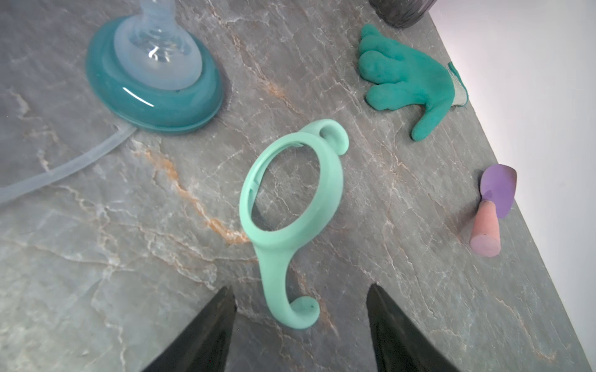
In gripper coordinates, the vertical delta from the gripper's pointing axis to the teal nipple collar at (274, 264) is 3 millimeters up.
Measured from the fingertips, the purple trowel at (499, 176) is 391 millimeters away.
For the fingers to line up with the teal nipple collar at (274, 264), the hand should shift 14 millimeters to the left.
In the pointing direction, the distance still to close between the jaws and the teal nipple collar at (274, 264) is 17 millimeters.
